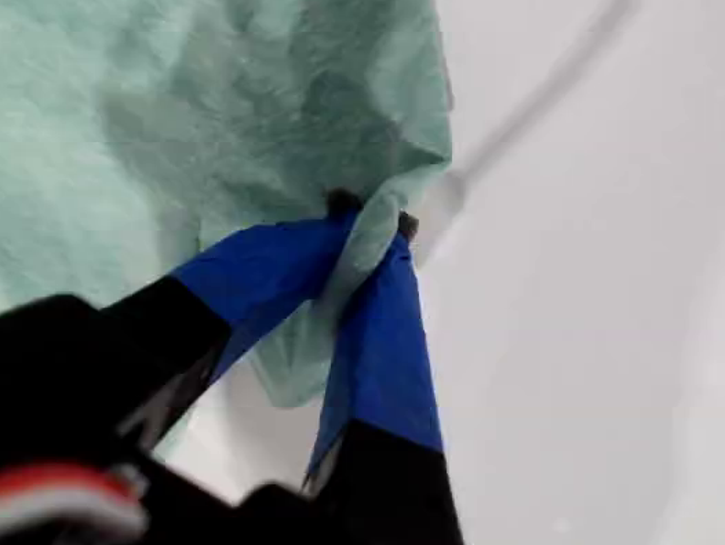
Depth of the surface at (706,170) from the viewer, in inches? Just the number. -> 6.6
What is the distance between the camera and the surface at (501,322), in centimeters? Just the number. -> 20.4
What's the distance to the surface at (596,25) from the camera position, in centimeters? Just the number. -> 15.7
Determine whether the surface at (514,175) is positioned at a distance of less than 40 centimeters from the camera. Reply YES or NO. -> YES.
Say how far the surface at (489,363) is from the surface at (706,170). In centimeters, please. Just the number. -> 8.3
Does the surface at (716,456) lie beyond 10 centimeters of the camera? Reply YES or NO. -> YES.
